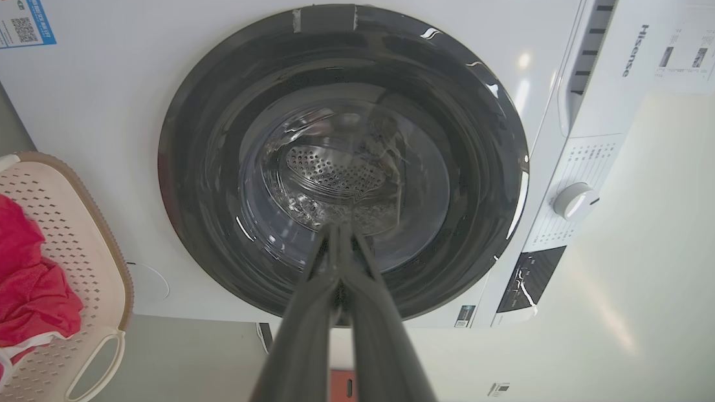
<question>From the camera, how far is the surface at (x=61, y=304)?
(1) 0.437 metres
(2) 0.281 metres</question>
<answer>(1)</answer>
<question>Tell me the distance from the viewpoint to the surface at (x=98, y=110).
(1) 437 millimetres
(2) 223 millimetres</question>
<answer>(1)</answer>
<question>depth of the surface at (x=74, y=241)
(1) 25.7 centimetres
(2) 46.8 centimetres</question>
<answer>(2)</answer>
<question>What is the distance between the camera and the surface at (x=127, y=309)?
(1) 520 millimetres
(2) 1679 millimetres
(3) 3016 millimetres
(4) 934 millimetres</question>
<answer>(1)</answer>
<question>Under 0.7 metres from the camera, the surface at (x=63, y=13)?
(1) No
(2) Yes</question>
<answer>(2)</answer>
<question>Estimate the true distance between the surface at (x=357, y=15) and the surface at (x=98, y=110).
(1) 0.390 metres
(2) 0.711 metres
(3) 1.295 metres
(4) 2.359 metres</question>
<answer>(1)</answer>
